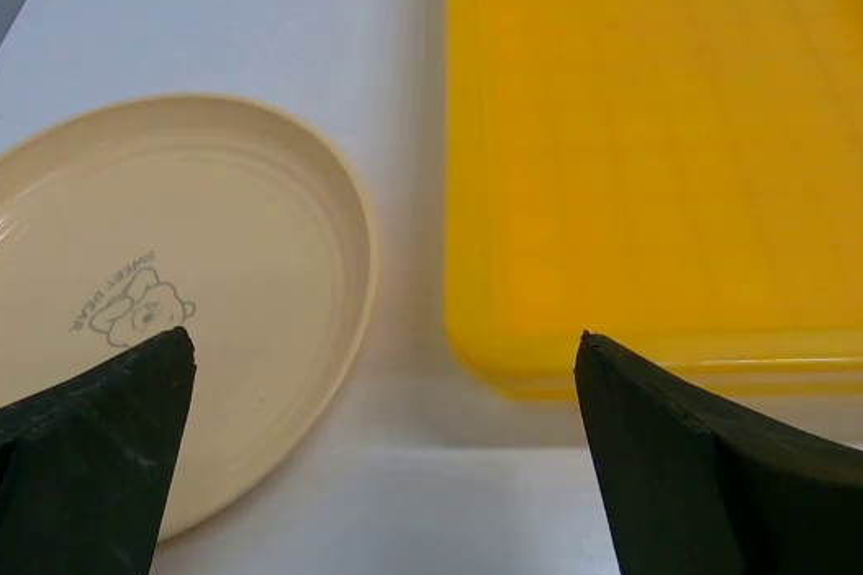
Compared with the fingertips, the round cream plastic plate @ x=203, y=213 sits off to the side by 3.6 inches left.
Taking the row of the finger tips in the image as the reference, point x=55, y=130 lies above it.
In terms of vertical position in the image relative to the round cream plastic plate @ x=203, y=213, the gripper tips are further down.
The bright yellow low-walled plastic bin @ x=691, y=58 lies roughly 10.1 inches from the fingertips.
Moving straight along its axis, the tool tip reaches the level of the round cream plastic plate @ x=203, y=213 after 5.2 inches.
